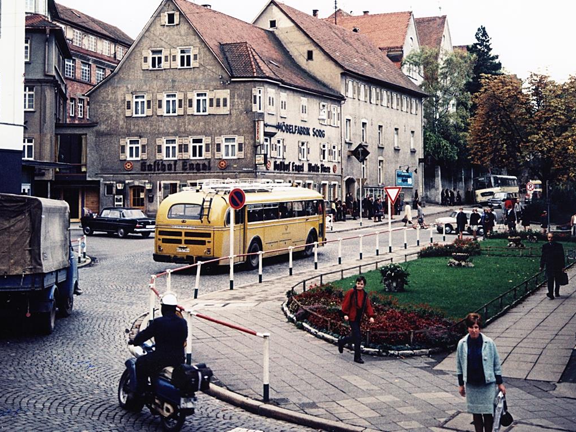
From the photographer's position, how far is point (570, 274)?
2390 centimetres

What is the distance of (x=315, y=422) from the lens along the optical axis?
32.0ft

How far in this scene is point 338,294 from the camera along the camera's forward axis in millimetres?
17580

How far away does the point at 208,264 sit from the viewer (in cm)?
2568

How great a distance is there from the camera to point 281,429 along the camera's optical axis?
9.70 m

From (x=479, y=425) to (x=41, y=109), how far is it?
44.0m

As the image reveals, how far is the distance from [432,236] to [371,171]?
2147 centimetres

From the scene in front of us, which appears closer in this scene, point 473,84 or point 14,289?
point 14,289

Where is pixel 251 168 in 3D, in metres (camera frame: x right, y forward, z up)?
(-2.30, 49.66, 3.00)

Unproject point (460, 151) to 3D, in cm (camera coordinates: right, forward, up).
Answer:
(1603, 7311, 598)

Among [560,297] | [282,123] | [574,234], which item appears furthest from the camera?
[282,123]

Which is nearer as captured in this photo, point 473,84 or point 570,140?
point 570,140

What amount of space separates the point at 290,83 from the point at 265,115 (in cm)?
369

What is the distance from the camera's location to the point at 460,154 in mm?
73421

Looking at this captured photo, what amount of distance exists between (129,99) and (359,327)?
41.5 meters

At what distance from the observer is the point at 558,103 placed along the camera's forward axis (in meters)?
42.7

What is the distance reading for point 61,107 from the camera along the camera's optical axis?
2131 inches

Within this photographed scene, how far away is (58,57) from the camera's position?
50359 mm

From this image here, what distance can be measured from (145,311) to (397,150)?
5190 cm

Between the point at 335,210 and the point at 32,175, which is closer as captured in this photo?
the point at 32,175

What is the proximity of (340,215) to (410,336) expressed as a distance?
40.0 metres

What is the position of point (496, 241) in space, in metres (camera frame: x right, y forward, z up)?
(9.27, 35.17, -1.15)

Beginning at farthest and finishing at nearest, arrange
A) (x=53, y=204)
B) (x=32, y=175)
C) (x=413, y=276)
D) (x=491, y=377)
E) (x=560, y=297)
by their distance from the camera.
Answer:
(x=32, y=175) > (x=413, y=276) > (x=560, y=297) > (x=53, y=204) > (x=491, y=377)
